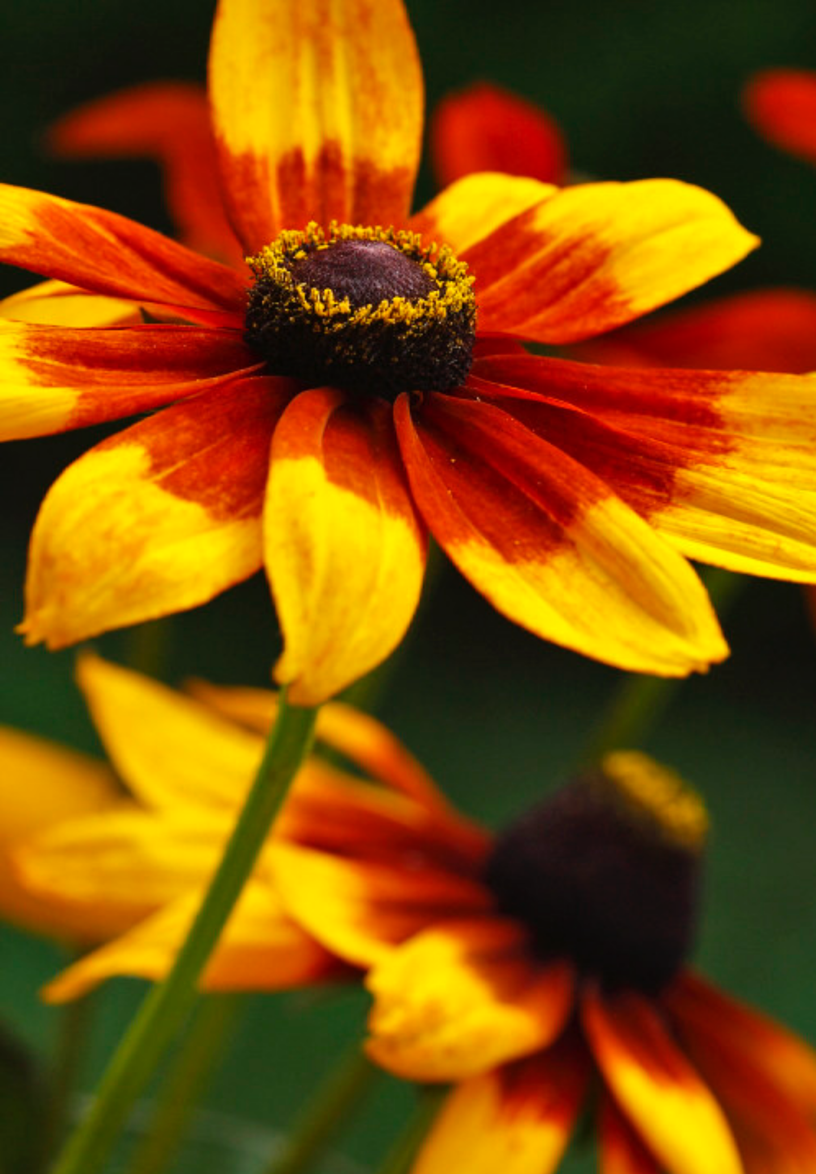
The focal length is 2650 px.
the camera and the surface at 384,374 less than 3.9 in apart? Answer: No.
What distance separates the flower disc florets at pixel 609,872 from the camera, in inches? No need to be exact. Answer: Approximately 10 in.
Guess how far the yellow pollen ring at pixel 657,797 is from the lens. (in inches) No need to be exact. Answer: Approximately 10 in.
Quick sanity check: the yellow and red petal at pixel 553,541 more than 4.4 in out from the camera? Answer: Yes.
